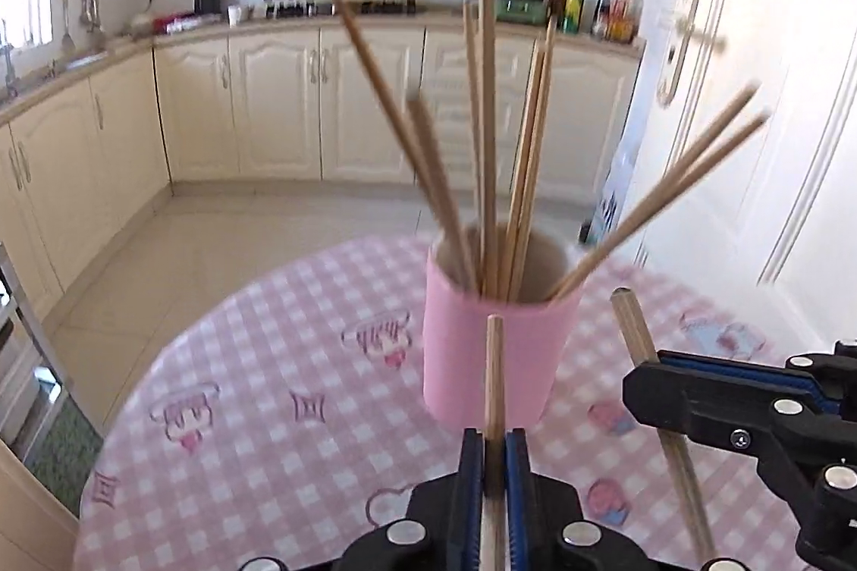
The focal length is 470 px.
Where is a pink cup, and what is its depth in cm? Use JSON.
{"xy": [538, 328], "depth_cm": 23.1}
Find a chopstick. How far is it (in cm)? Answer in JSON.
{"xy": [632, 321], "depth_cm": 14.8}
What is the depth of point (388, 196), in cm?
191.7
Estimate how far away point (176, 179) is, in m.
1.77
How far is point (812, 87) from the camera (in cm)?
42.7
